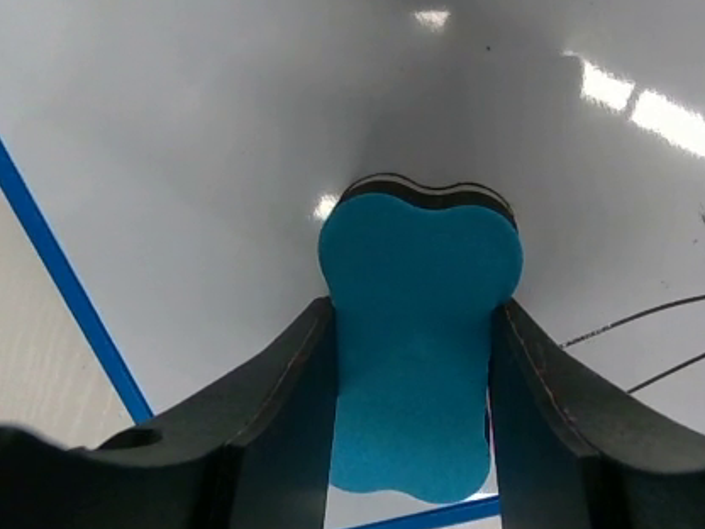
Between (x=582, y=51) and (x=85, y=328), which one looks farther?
(x=85, y=328)

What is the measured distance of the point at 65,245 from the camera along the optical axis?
6.67 inches

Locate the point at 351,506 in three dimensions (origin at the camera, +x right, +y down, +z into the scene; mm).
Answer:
(0, 66, 183)

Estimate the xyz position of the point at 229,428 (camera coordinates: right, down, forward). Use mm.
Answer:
(-14, 19, 82)

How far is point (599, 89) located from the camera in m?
0.13

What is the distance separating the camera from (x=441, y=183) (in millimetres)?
144

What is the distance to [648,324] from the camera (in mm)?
148

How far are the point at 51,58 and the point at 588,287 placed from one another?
0.13 m

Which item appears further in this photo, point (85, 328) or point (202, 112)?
point (85, 328)

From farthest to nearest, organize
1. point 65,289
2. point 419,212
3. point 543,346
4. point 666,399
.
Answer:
point 65,289 → point 666,399 → point 419,212 → point 543,346

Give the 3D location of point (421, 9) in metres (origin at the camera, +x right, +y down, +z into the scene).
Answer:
(0.014, -0.052, 0.132)

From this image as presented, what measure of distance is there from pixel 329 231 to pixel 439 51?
0.04 metres

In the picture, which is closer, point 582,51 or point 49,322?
point 582,51

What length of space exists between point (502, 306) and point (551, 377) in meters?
0.04

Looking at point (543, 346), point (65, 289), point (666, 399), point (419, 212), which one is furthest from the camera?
point (65, 289)

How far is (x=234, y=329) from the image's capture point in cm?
16.9

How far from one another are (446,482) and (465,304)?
44 millimetres

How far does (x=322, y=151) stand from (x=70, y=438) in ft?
0.37

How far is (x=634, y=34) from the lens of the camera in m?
0.12

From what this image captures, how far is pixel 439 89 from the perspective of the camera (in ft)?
0.45

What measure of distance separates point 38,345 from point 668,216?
161 millimetres

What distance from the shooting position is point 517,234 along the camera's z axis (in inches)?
5.24

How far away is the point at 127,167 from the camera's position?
158mm
